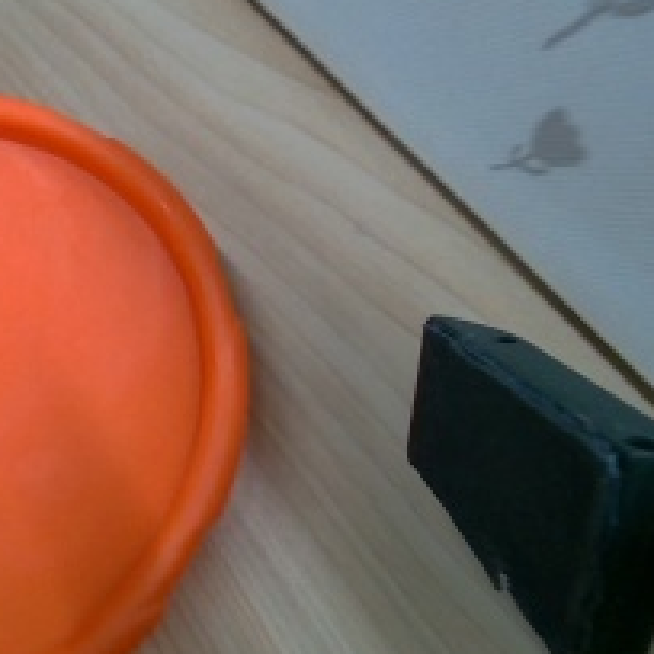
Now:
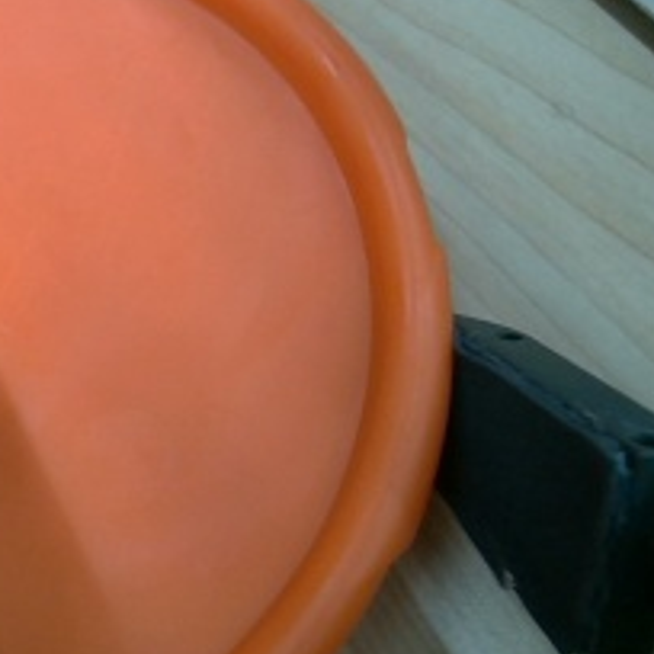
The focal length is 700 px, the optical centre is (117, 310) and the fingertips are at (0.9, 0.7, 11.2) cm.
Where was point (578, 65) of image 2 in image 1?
[375, 194]
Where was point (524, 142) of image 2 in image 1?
[333, 253]
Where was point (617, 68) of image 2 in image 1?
[402, 196]
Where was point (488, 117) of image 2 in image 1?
[309, 234]
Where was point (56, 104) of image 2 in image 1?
out of view
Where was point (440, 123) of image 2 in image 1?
[274, 240]
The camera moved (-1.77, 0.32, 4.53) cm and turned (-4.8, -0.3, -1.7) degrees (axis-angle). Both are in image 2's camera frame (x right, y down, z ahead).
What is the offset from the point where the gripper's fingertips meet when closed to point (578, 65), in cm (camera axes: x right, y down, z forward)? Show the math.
In image 1: (375, 194)
Lens distortion: small
Corrected for the turn = (375, 194) rotated by (4.8, 0.3, 1.7) degrees = (388, 140)
Shift in x = 388 - 578 = -190 px
Pixels from centre = 388 - 117 = 271 px
Depth = (focal length * move right - pixels from centre * move ahead) / shift = (700 * (-1.77) - 271 * 4.53) / (-190) = (-1239 - 1227.63) / (-190) = -2466.63 / (-190) = 13.0 cm
Right of the camera = (x - centre x) * depth / focal length = (578 - 117) * 13.0 / 700 = 8.6 cm
Down from the camera = (y - centre y) * depth / focal length = (65 - 310) * 13.0 / 700 = -4.5 cm
Offset = (right, down, depth) - fingertips = (8.6, -4.5, 13.0) - (0.9, 0.7, 11.2) = (7.7, -5.2, 1.8) cm
Would closing now pinch that exact spot? no
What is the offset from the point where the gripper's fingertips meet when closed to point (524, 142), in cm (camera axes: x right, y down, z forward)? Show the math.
In image 1: (333, 253)
Lens distortion: small
Corrected for the turn = (333, 253) rotated by (4.8, 0.3, 1.7) degrees = (342, 200)
Shift in x = 342 - 524 = -182 px
Pixels from centre = 342 - 117 = 225 px
Depth = (focal length * move right - pixels from centre * move ahead) / shift = (700 * (-1.77) - 225 * 4.53) / (-182) = (-1239 - 1019.25) / (-182) = -2258.25 / (-182) = 12.4 cm
Right of the camera = (x - centre x) * depth / focal length = (524 - 117) * 12.4 / 700 = 7.2 cm
Down from the camera = (y - centre y) * depth / focal length = (142 - 310) * 12.4 / 700 = -3.0 cm
Offset = (right, down, depth) - fingertips = (7.2, -3.0, 12.4) - (0.9, 0.7, 11.2) = (6.3, -3.7, 1.2) cm
Would closing now pinch that exact spot? no
